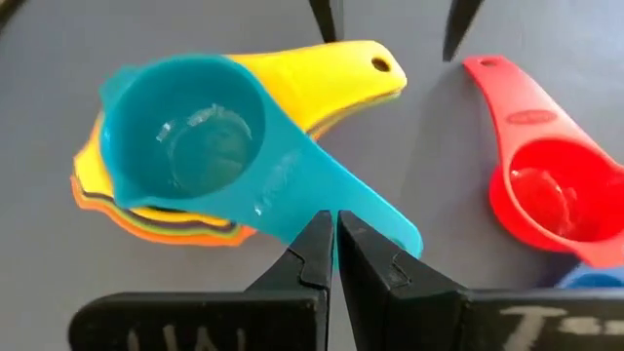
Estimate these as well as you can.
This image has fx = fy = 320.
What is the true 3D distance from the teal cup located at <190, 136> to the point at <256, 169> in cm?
4.7
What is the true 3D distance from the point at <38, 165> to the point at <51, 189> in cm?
1.9
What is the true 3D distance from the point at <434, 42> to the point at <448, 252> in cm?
14.2
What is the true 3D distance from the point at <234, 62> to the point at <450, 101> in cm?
14.0
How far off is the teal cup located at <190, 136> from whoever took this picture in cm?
14.6
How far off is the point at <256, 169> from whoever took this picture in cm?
11.9
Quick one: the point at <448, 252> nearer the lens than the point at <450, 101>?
yes
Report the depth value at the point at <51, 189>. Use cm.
18.1
